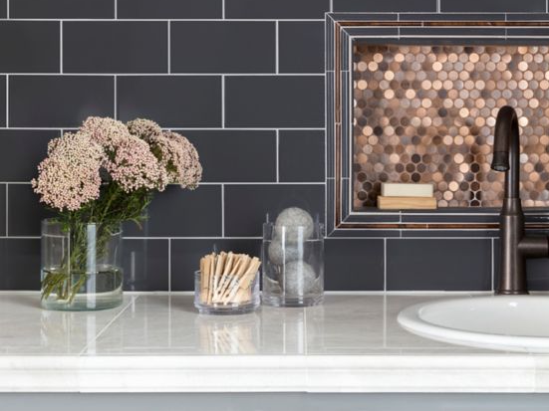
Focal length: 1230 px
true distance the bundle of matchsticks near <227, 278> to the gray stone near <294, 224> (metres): 0.13
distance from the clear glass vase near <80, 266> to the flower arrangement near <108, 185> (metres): 0.13
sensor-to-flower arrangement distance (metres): 1.76
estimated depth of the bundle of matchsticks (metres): 1.66
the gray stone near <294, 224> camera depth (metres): 1.72
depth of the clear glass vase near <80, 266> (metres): 1.69
